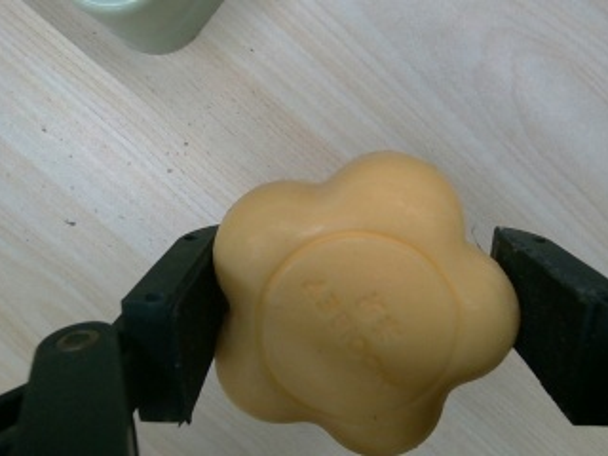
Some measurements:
A straight line from the yellow-orange flower-shaped soap at [361, 301] to the dish at [152, 19] would be 11.8 cm long.
The dish at [152, 19] appears at a camera distance of 13.5 cm.
Comparing point [84, 171] and point [521, 259], the smaller distance from the camera belongs to point [521, 259].
The real-world distance between point [14, 287] and point [327, 280] is approximately 16.0 cm.
The camera is separated from point [35, 341] by 17.5 cm.
